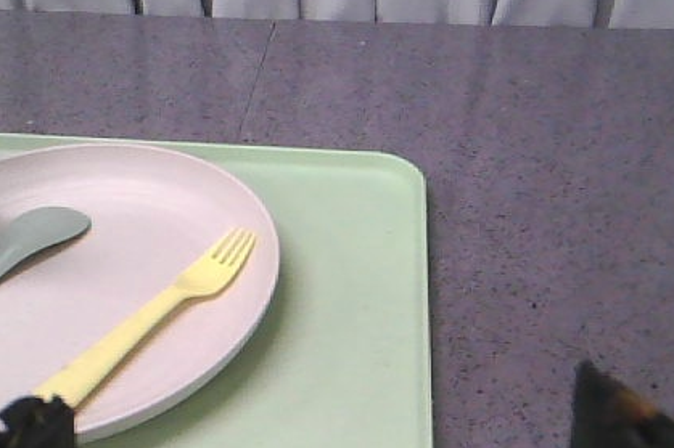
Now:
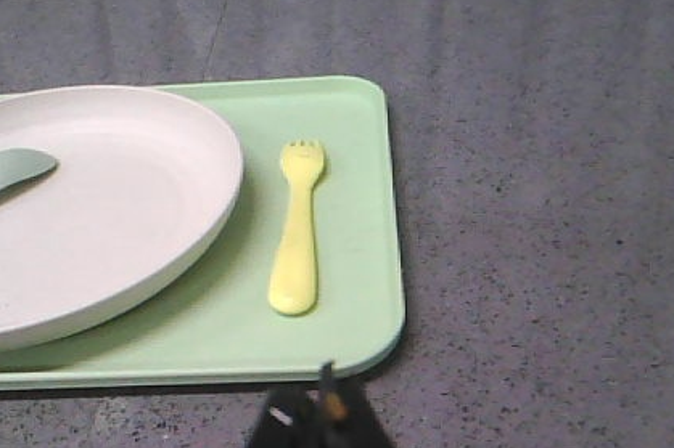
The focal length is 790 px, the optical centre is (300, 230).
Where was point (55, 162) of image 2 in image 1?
[88, 224]
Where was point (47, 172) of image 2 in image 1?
[79, 234]
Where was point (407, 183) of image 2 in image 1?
[441, 287]
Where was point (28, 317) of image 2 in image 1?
hidden
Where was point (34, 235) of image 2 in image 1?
[62, 307]
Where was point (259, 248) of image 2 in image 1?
[288, 348]
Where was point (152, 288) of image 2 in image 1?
[179, 397]
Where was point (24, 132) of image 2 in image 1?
[58, 185]
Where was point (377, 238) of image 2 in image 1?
[407, 351]
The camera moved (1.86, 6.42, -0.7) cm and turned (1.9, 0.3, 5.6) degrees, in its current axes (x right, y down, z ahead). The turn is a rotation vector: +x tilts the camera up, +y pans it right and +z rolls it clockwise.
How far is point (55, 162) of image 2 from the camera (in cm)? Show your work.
In image 1: (88, 224)
Lens distortion: small
With the camera's turn undone = (88, 224) rotated by (-1.9, -0.3, -5.6) degrees = (85, 271)
Parallax in y = 271 - 162 = 109 px
Pixels from centre = 271 - 230 = 41 px
Depth = (focal length · move down - pixels from centre · move ahead) / parallax = (790 · 6.42 - 41 · (-0.7)) / 109 = (5071.8 - (-28.7)) / 109 = 5100.5 / 109 = 46.8 cm
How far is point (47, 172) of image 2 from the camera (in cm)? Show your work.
In image 1: (79, 234)
Lens distortion: small
With the camera's turn undone = (79, 234) rotated by (-1.9, -0.3, -5.6) degrees = (77, 282)
Parallax in y = 282 - 172 = 110 px
Pixels from centre = 282 - 230 = 52 px
Depth = (focal length · move down - pixels from centre · move ahead) / parallax = (790 · 6.42 - 52 · (-0.7)) / 110 = (5071.8 - (-36.4)) / 110 = 5108.2 / 110 = 46.4 cm
